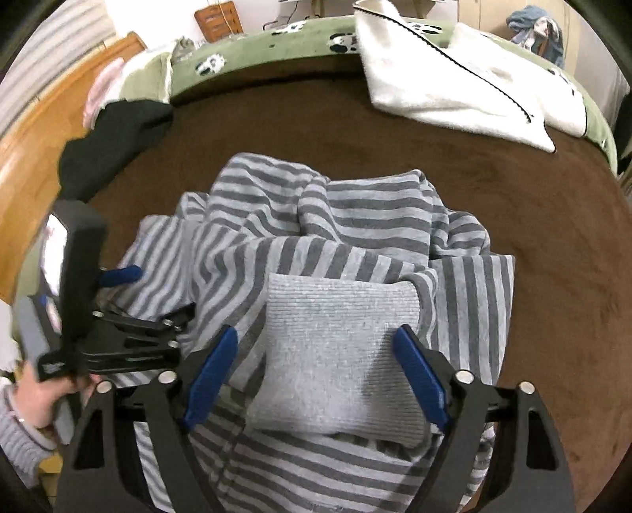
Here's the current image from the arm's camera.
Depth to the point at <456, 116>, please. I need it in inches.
11.6 inches
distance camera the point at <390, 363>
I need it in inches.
5.0 inches
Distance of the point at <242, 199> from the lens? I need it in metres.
0.255 metres
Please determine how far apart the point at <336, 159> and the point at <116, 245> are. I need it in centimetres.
41.2 centimetres
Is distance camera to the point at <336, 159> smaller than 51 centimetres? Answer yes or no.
yes
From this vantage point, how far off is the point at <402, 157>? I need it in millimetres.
298 millimetres
